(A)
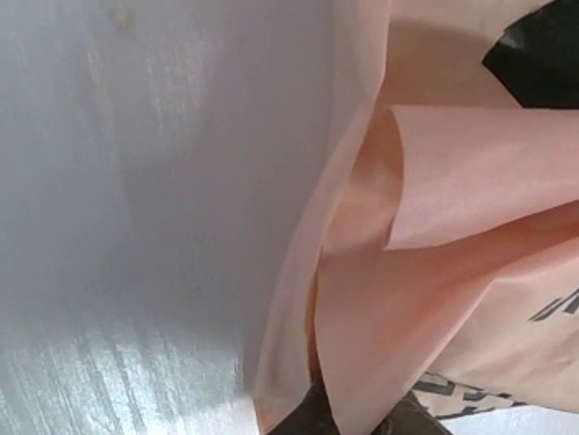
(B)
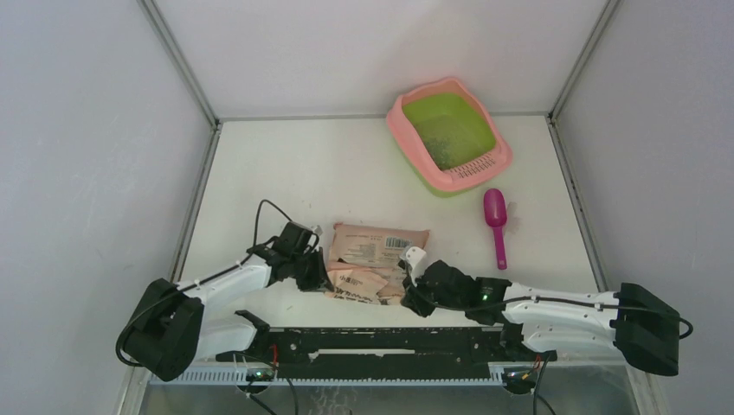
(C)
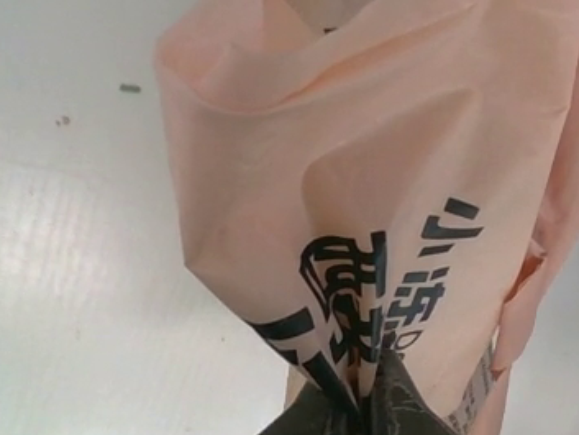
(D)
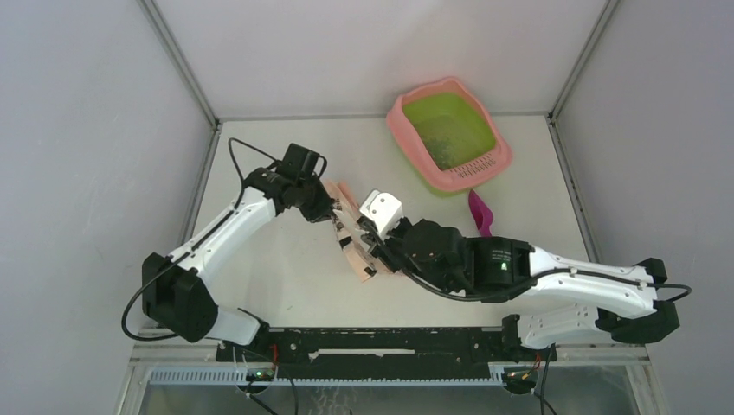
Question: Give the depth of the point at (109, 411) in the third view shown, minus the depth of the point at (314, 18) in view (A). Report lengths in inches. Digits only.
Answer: 8.4

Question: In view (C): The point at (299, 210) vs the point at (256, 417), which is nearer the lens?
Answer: point at (299, 210)

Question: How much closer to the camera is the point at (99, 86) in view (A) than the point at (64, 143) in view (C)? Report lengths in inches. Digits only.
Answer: 6.4

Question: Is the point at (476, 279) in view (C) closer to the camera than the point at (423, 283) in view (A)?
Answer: No

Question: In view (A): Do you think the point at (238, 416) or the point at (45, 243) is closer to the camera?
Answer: point at (45, 243)

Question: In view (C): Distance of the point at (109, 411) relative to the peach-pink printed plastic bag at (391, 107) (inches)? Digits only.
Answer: 10.0

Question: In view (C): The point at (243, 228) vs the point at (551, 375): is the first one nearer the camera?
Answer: Yes

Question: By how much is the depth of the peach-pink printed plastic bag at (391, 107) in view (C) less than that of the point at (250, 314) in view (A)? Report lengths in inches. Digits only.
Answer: 0.9

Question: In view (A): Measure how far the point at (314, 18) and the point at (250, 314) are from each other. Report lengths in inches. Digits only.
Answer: 2.1

